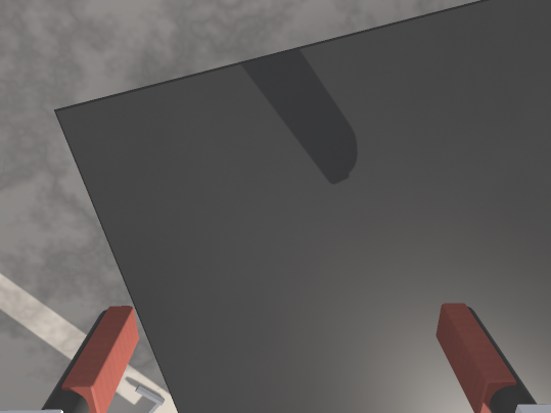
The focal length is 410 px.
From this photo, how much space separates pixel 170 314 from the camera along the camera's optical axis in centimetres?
15.2

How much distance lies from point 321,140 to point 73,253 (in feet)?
0.510

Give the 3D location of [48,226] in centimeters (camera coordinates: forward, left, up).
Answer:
(21.6, 11.8, -1.0)

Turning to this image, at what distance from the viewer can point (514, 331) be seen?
0.173 metres

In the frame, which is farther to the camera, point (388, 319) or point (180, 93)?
point (388, 319)

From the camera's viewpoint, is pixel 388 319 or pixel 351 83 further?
pixel 388 319

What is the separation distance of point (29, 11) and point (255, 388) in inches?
7.61

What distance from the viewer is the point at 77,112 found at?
0.422 feet

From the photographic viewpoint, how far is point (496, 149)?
0.486 feet

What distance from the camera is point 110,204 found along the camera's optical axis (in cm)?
13.8

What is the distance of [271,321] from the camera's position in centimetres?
15.8

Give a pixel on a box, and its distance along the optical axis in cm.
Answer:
(370, 219), 15.0 cm

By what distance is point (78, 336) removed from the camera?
0.235m

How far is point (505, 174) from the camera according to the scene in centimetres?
15.1

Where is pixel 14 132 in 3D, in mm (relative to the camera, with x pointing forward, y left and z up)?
(201, 126, 36)

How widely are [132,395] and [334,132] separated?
207mm
